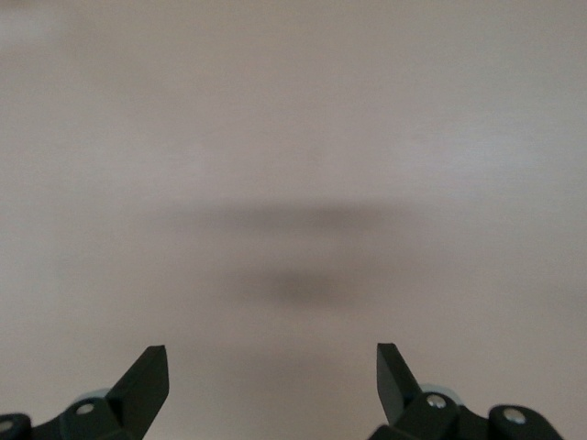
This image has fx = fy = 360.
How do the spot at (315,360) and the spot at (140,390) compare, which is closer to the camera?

the spot at (140,390)

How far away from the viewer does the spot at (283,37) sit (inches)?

15.3 inches

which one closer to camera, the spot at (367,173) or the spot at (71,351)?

the spot at (367,173)

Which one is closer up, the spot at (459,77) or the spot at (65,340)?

the spot at (459,77)

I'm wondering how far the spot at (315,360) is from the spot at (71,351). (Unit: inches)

14.6 inches

